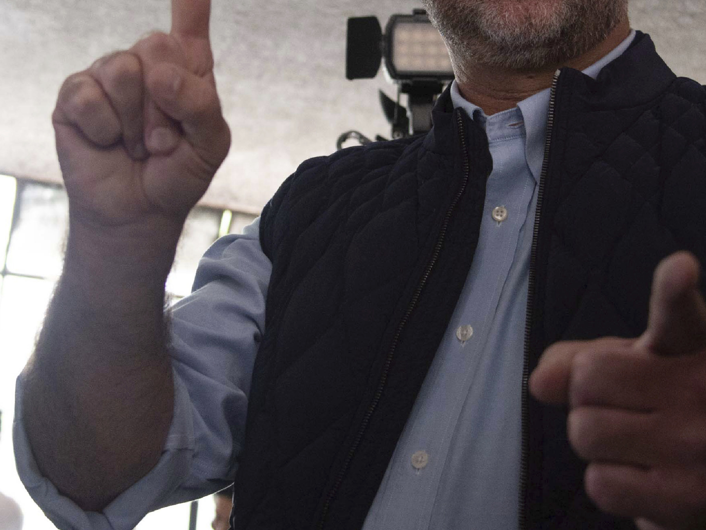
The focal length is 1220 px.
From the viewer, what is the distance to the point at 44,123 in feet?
20.7

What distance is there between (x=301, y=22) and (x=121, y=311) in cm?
410

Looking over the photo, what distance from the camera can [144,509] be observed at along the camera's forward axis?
895mm

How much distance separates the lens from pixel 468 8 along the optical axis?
1054mm

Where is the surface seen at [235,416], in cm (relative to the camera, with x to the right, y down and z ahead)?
(-9, 12, 97)

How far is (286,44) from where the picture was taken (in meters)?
5.01

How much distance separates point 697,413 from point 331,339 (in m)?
0.43

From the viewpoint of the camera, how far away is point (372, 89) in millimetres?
5457

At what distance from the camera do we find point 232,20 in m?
4.78

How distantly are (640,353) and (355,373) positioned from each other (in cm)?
41

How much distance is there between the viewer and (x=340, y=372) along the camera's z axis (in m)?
0.89

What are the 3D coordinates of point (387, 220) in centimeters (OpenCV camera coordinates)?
(3, -4, 96)

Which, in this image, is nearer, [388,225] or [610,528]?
[610,528]

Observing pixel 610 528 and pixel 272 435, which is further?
pixel 272 435

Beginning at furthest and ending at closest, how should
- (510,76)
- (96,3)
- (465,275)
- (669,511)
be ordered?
(96,3) → (510,76) → (465,275) → (669,511)

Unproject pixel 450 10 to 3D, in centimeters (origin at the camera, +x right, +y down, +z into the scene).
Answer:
(9, -22, 107)

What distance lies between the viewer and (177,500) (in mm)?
964

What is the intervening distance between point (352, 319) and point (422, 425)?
4.3 inches

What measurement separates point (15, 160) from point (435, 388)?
6.73 meters

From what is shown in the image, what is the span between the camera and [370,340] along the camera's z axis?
2.92ft

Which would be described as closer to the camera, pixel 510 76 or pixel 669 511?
pixel 669 511

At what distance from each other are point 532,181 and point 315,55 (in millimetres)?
4270

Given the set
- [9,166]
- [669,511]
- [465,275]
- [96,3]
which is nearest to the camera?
[669,511]
